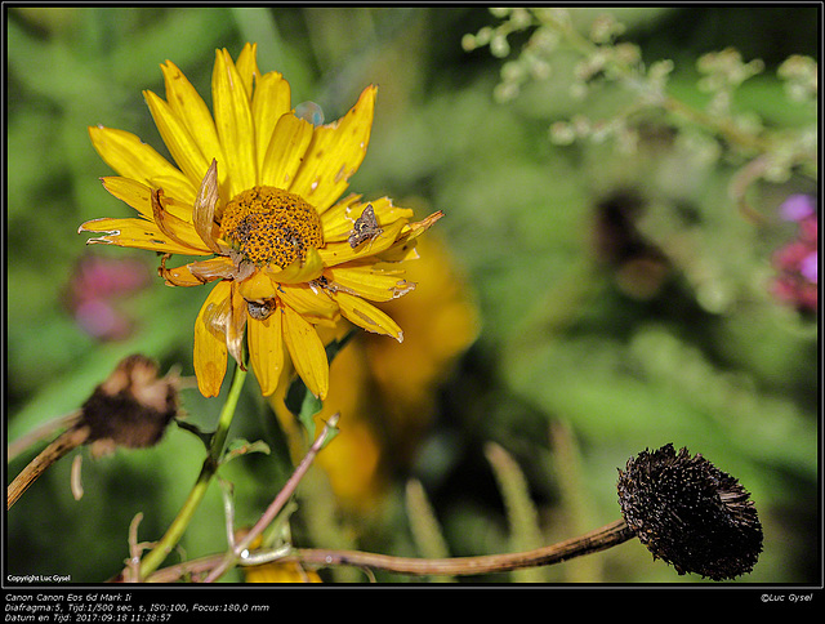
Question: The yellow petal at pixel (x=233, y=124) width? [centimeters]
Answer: 0.5 centimetres.

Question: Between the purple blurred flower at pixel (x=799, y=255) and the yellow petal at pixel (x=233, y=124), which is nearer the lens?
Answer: The yellow petal.

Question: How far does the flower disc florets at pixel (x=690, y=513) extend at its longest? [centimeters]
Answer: 2.1 centimetres.

